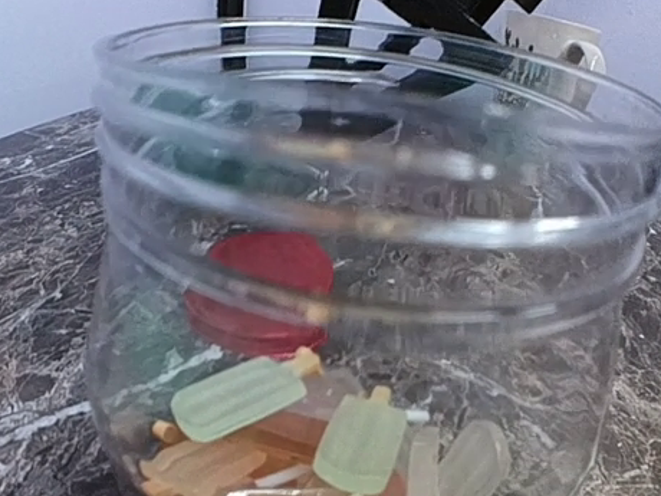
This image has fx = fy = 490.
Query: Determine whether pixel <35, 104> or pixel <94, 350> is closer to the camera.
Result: pixel <94, 350>
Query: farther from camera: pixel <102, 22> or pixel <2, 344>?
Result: pixel <102, 22>
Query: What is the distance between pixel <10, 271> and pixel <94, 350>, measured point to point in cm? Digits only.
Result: 9.0
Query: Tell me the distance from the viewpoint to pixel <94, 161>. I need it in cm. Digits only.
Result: 35.8
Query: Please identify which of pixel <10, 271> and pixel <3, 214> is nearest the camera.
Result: pixel <10, 271>
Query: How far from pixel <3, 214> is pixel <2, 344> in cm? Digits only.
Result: 13.9
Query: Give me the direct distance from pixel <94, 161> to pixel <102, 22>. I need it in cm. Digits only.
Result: 27.2
